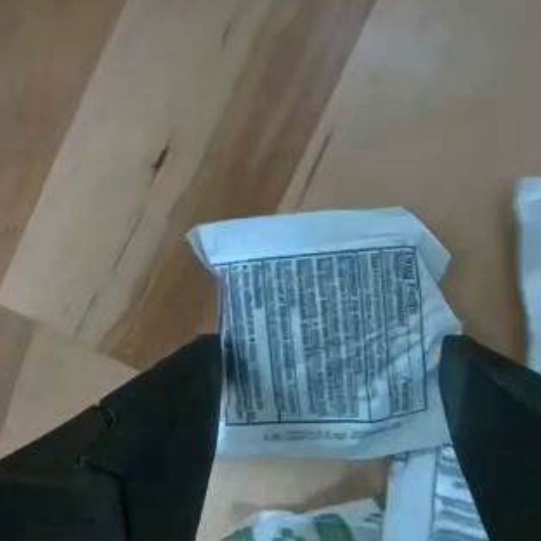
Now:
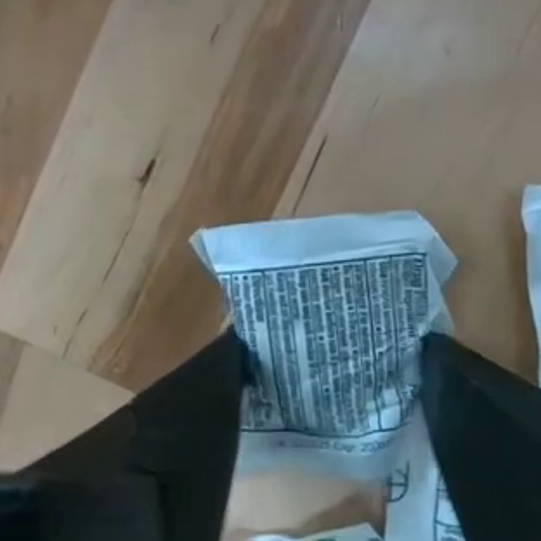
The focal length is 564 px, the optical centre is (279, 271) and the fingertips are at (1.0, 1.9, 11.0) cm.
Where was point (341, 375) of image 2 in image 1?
[333, 360]
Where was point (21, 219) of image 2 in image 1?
[36, 202]
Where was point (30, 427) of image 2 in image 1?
[39, 405]
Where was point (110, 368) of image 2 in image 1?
[120, 349]
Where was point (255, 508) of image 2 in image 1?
[257, 486]
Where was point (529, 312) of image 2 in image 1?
[521, 299]
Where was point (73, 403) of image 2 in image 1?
[83, 382]
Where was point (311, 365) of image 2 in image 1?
[305, 349]
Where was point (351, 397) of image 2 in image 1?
[342, 383]
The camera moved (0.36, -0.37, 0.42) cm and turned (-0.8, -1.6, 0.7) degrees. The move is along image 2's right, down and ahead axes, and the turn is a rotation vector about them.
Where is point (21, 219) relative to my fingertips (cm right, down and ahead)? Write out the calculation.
Match in image 1: (36, 202)
Lens distortion: small
Without the rotation = (36, 202) rotated by (0.8, 1.6, -0.7) degrees = (53, 198)
Disparity in x = 53 - 21 = 32 px
Pixels from centre = 53 - 279 = -226 px
Depth = (focal length * move right - pixels from centre * move ahead) / disparity = (564 * 0.36 - (-226) * 0.42) / 32 = (203.04 - (-94.92)) / 32 = 297.96 / 32 = 9.3 cm
Right of the camera = (x - centre x) * depth / focal length = (21 - 279) * 9.3 / 564 = -4.3 cm
Down from the camera = (y - centre y) * depth / focal length = (219 - 271) * 9.3 / 564 = -0.9 cm
Offset = (right, down, depth) - fingertips = (-4.3, -0.9, 9.3) - (1.0, 1.9, 11.0) = (-5.3, -2.8, -1.7) cm
Between the fingers? no
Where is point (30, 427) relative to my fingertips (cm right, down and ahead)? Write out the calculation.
Match in image 1: (39, 405)
Lens distortion: small
Without the rotation = (39, 405) rotated by (0.8, 1.6, -0.7) degrees = (60, 398)
Disparity in x = 60 - 30 = 30 px
Pixels from centre = 60 - 279 = -219 px
Depth = (focal length * move right - pixels from centre * move ahead) / disparity = (564 * 0.36 - (-219) * 0.42) / 30 = (203.04 - (-91.98)) / 30 = 295.02 / 30 = 9.8 cm
Right of the camera = (x - centre x) * depth / focal length = (30 - 279) * 9.8 / 564 = -4.3 cm
Down from the camera = (y - centre y) * depth / focal length = (427 - 271) * 9.8 / 564 = 2.7 cm
Offset = (right, down, depth) - fingertips = (-4.3, 2.7, 9.8) - (1.0, 1.9, 11.0) = (-5.3, 0.8, -1.2) cm
Between the fingers? no
